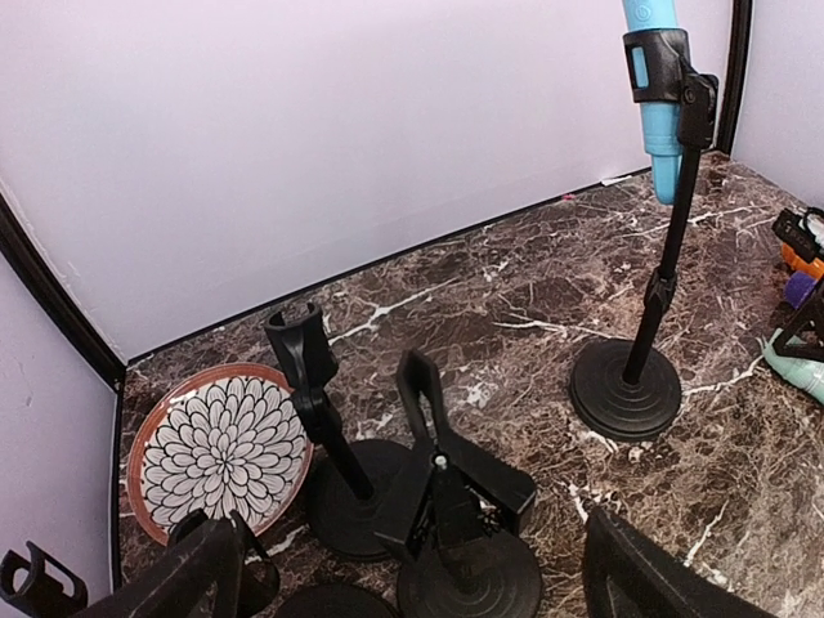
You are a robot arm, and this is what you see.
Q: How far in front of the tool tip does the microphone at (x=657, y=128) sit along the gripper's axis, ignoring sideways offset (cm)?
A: Around 19.0 cm forward.
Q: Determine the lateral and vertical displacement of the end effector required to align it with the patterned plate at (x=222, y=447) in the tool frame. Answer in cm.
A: The gripper should go 18.4 cm left and 20.2 cm down.
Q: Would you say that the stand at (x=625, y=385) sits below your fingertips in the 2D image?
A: No.
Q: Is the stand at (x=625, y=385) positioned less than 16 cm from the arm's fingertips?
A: No
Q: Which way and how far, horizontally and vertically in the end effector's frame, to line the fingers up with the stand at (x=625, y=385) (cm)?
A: To line the gripper up with the stand at (x=625, y=385) in its own frame, it should move 19.9 cm right and 12.2 cm down.
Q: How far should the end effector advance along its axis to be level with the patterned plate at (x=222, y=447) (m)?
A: About 0.250 m along the axis.
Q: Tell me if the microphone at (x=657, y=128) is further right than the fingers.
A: Yes
